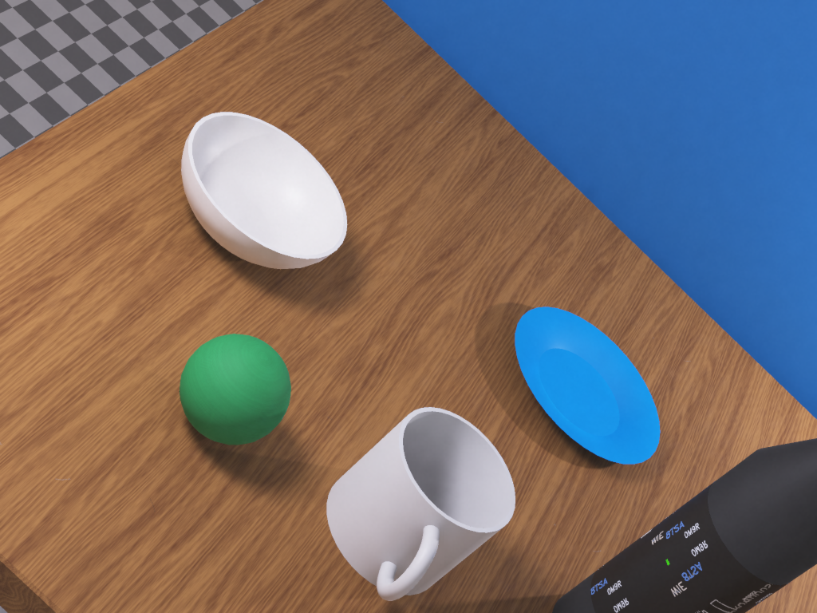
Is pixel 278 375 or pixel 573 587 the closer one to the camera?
pixel 278 375

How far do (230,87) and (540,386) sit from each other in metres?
0.33

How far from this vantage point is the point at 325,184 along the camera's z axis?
1.13 m

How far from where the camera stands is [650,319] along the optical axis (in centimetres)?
138.6

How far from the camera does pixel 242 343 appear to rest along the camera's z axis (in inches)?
36.73

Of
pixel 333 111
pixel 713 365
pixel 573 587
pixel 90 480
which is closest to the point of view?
pixel 90 480

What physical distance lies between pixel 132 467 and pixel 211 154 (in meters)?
0.28

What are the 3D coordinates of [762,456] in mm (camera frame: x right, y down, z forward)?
(214, 91, 957)

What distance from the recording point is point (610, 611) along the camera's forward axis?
1011 millimetres

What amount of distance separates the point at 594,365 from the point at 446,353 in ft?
0.53

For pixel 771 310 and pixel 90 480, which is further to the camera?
pixel 771 310

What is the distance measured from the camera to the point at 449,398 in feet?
3.72

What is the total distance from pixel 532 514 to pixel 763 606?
233 mm

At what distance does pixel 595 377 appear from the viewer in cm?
126.5

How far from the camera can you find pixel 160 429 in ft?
3.08

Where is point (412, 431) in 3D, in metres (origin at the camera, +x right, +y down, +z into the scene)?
(0.003, 0.079, 0.996)

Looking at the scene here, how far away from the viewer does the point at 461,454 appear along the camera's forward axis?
1.01 metres
